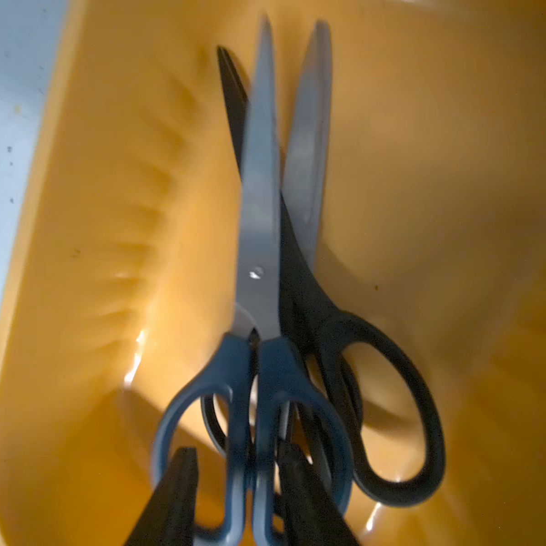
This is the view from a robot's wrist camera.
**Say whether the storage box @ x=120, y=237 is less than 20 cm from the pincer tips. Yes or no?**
yes

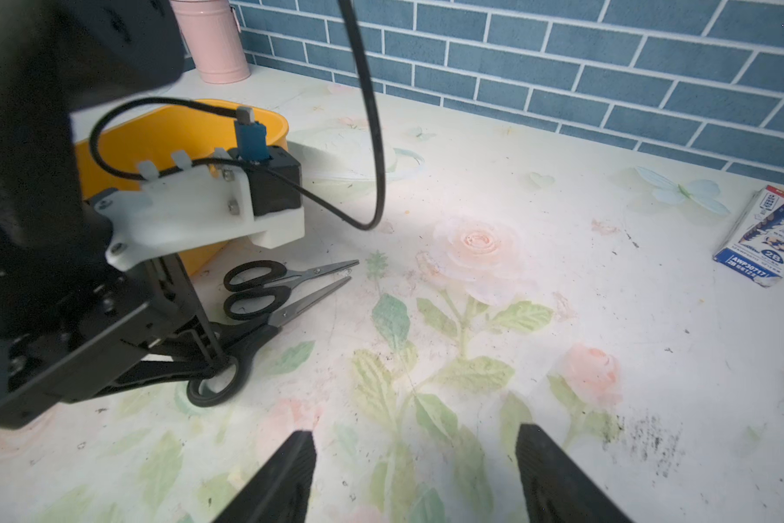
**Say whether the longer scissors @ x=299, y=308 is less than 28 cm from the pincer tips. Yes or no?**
yes

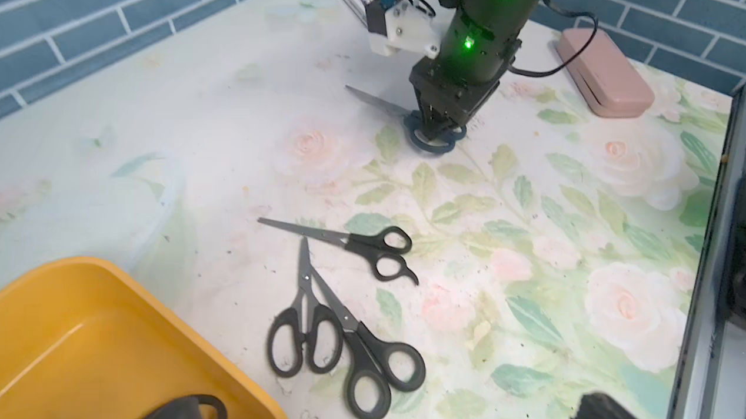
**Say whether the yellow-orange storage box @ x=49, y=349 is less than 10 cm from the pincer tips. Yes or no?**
no

